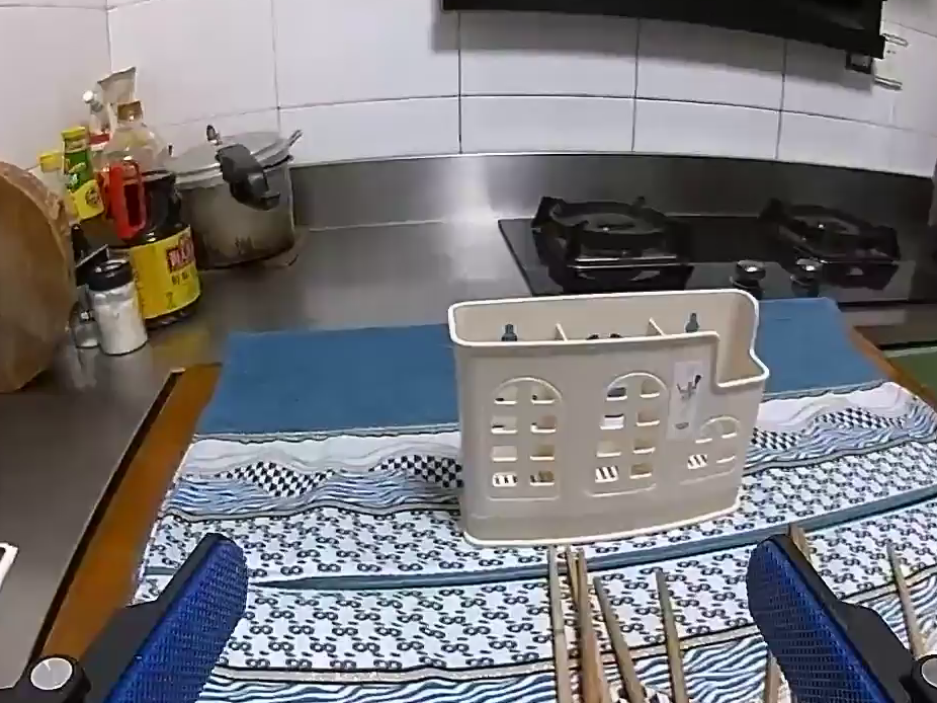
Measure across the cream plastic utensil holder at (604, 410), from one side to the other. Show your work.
Physical size ≈ 15.3 cm
Edge pixels: (604, 295), (619, 535)
Size in the image = √((619 − 604)² + (535 − 295)²) = 240 px
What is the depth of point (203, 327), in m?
0.721
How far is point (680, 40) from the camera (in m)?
1.023
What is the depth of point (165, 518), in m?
0.390
